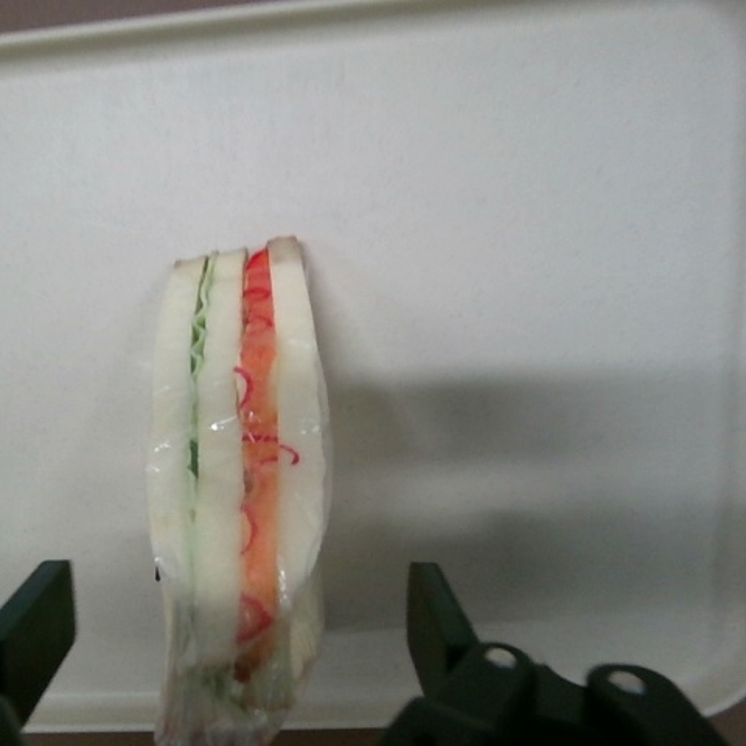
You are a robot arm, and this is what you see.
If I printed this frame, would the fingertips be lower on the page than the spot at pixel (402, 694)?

no

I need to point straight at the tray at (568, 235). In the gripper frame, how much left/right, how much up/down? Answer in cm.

11.1 right / 9.4 up

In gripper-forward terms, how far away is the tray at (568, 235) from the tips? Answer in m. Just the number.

0.064

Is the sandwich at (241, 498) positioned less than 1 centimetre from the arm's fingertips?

no

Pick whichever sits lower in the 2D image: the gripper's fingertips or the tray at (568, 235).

the gripper's fingertips

